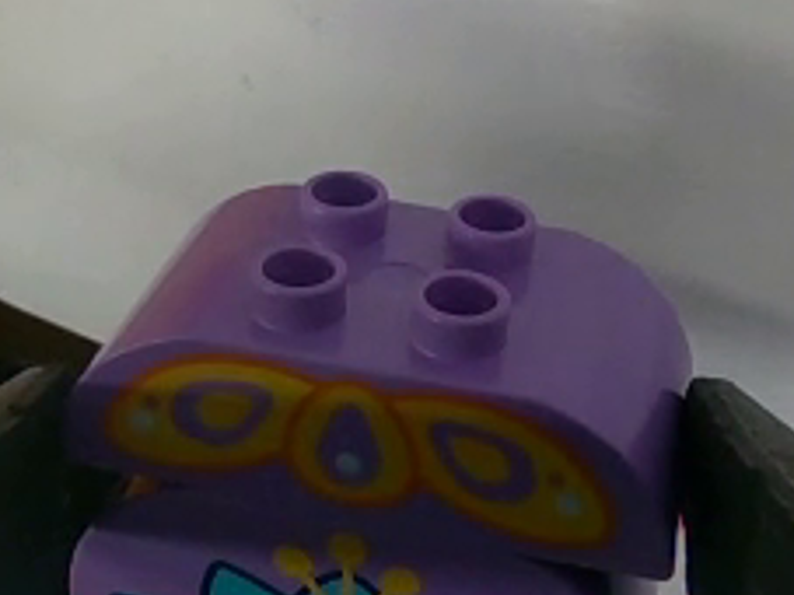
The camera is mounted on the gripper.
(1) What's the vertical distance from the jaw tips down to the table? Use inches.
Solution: 4.9 inches
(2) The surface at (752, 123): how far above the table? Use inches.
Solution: 0.0 inches
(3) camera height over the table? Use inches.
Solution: 8.4 inches
